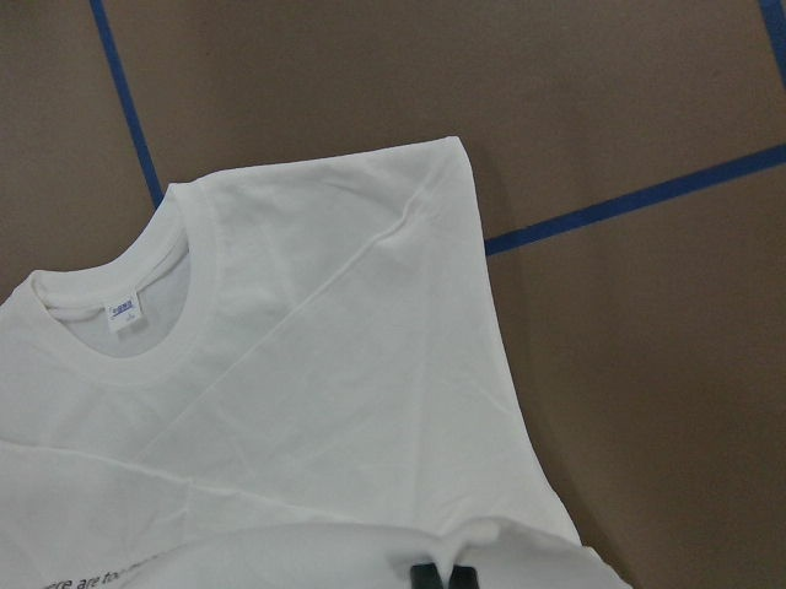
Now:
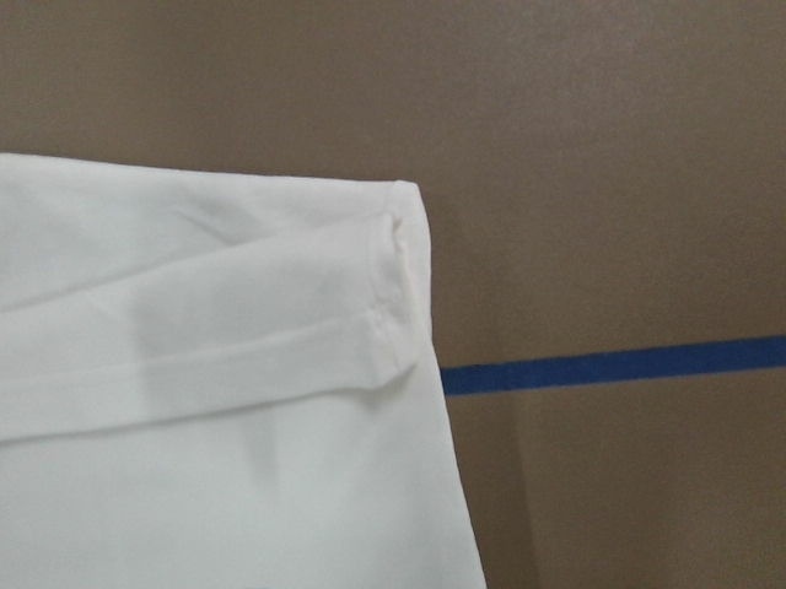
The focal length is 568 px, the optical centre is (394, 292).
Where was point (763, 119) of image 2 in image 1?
[646, 57]
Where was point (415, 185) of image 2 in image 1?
[457, 137]
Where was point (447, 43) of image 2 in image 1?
[460, 52]
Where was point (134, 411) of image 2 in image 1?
[327, 298]
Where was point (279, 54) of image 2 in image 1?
[365, 79]
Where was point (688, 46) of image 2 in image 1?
[597, 24]
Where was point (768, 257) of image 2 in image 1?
[662, 134]
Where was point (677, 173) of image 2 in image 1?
[603, 98]
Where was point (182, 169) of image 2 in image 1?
[323, 158]
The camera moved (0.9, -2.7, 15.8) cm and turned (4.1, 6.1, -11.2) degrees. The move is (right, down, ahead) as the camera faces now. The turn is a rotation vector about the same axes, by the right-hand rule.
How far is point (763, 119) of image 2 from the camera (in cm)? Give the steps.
Same point in image 1: (646, 57)
Lens distortion: small
With the camera's turn undone = (646, 57) rotated by (-4.1, -6.1, 11.2) degrees = (606, 156)
Shift in x = 606 - 763 = -157 px
Pixels from centre = 606 - 394 = 212 px
Depth = (focal length × move right - pixels from centre × move ahead) / shift = (568 × 0.9 - 212 × 15.8) / (-157) = (511.2 - 3349.6) / (-157) = -2838.4 / (-157) = 18.1 cm
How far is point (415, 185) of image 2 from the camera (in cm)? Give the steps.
Same point in image 1: (457, 137)
Lens distortion: small
With the camera's turn undone = (457, 137) rotated by (-4.1, -6.1, 11.2) degrees = (420, 190)
Shift in x = 420 - 415 = 5 px, too small to triangulate
Estimated depth ≈ 19.6 cm
